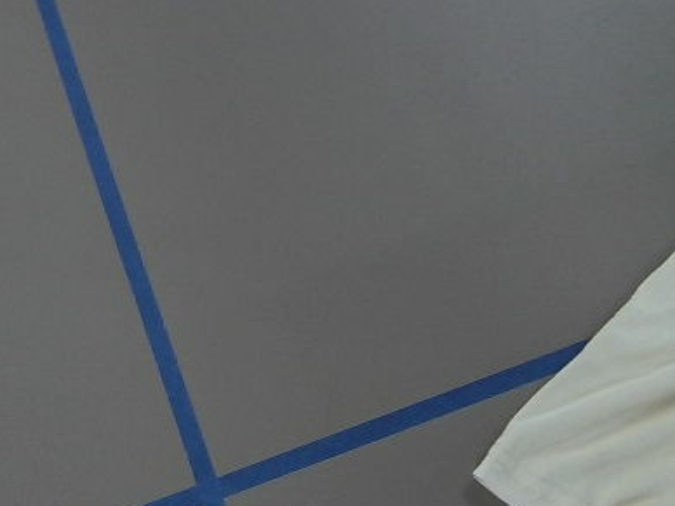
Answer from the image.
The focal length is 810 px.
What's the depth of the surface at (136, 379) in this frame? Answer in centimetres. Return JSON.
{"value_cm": 37.8}
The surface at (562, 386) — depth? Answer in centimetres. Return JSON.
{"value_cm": 37.7}
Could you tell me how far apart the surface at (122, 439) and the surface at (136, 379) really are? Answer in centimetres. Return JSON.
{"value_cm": 2.8}
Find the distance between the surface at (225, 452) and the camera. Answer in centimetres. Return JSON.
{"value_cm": 37.0}
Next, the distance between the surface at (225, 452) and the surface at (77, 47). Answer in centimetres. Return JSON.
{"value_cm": 22.5}
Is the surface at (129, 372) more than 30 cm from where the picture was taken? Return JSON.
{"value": true}
